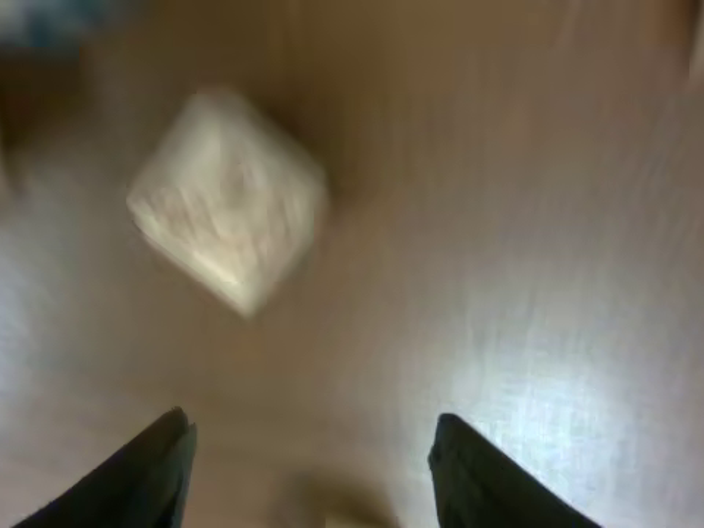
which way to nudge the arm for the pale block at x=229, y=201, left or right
Left, as far as I can tell.
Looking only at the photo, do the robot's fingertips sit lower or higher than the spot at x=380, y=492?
The robot's fingertips are higher in the photo.
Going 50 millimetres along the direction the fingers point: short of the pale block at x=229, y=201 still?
No
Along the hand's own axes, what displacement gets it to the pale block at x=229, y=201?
Go 17 millimetres to the left, 41 millimetres up and 25 millimetres forward.
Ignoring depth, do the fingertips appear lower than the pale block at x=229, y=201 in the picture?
Yes.
